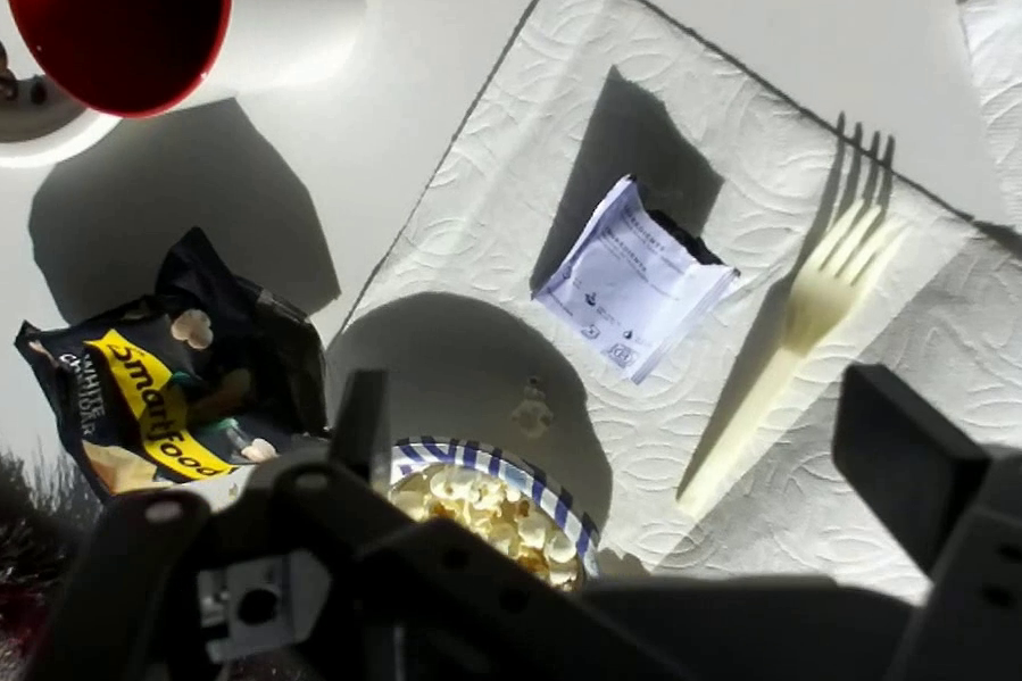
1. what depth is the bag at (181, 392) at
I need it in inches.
15.8 inches, roughly.
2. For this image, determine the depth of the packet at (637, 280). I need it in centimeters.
About 34.0 centimeters.
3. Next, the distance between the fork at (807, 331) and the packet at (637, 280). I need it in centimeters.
Roughly 7.2 centimeters in a straight line.
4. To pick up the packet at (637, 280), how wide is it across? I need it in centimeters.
roughly 6.0 centimeters
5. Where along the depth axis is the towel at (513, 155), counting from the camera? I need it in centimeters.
Roughly 36.5 centimeters from the viewpoint.
